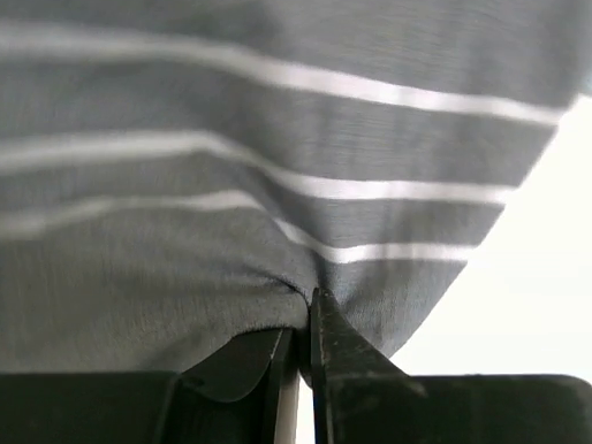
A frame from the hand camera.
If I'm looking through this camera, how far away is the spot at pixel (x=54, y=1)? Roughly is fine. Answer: about 14cm
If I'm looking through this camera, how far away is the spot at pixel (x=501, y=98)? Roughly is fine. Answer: about 19cm
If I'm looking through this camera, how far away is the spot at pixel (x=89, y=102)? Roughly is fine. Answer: about 15cm
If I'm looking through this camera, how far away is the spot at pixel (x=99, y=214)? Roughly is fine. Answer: about 15cm
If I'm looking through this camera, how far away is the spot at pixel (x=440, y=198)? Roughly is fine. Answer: about 18cm
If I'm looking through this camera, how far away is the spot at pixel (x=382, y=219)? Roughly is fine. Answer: about 17cm
